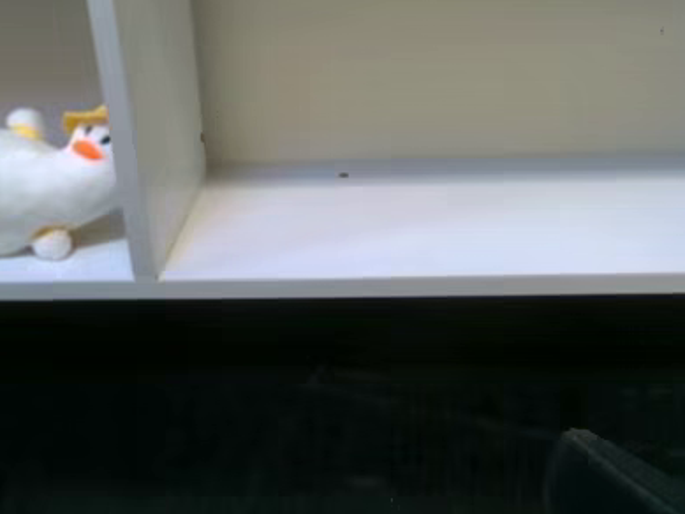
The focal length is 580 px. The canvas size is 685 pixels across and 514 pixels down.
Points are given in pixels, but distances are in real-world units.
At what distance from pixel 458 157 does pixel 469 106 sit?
4.2 cm

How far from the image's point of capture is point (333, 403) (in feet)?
1.126

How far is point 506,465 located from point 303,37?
315mm

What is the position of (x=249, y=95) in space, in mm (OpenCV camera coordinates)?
(-73, -124, 439)

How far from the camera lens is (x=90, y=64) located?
16.01 inches

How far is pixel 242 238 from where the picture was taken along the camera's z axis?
0.354 metres

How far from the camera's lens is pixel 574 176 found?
451 mm

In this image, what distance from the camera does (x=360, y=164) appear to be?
0.470 m

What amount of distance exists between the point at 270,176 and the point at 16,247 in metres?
0.195

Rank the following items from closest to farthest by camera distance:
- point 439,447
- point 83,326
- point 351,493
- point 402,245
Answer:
point 351,493, point 439,447, point 402,245, point 83,326

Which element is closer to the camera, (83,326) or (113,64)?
(113,64)

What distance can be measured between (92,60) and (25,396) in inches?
9.56

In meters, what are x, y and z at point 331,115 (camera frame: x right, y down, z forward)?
(-0.009, -0.111, 0.453)

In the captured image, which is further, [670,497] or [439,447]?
[439,447]

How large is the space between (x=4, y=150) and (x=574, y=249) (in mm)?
329

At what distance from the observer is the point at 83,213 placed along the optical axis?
1.041ft

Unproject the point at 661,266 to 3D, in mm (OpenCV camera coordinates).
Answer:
(168, 5, 328)

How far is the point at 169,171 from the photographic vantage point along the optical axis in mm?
337

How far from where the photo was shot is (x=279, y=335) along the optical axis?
0.399m

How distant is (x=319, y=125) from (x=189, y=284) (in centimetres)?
20.1

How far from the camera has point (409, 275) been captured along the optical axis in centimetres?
31.6

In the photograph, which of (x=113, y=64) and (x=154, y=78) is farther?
(x=154, y=78)

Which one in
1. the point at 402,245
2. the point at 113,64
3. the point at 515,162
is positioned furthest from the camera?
the point at 515,162
